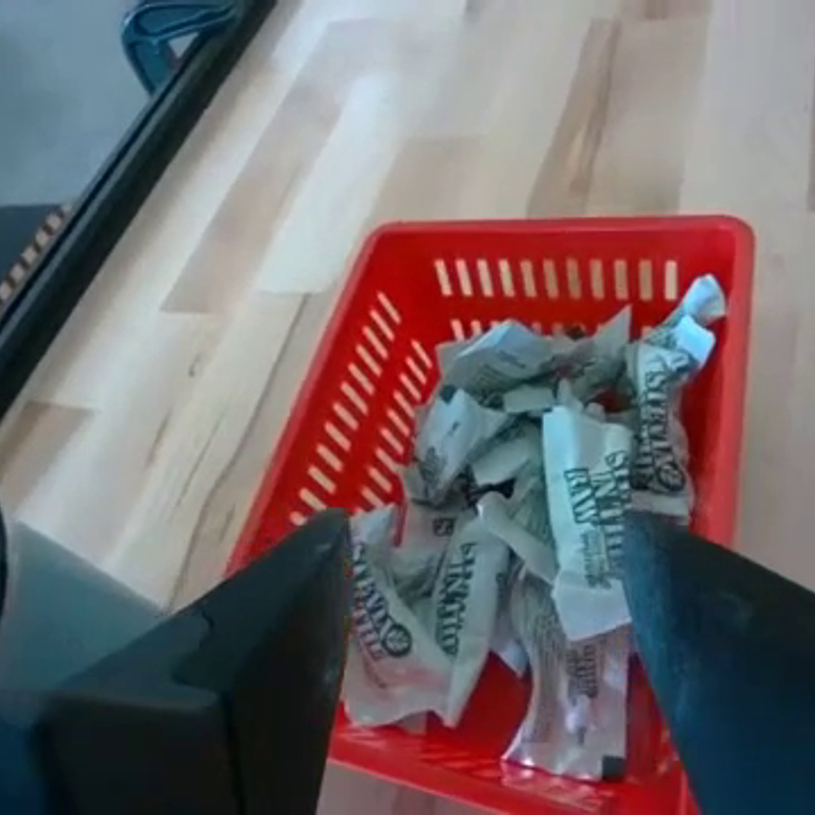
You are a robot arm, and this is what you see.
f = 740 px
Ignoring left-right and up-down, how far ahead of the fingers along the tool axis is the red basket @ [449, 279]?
That'd be 139mm.
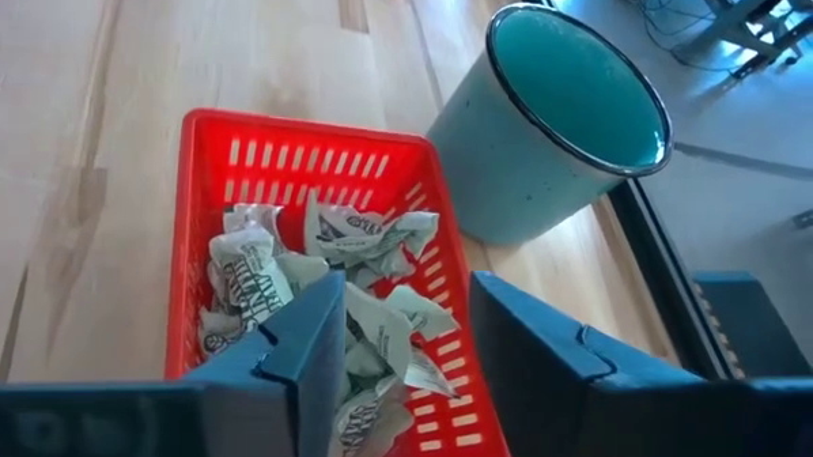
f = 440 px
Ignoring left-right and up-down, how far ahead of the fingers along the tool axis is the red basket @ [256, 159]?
That'd be 99mm.
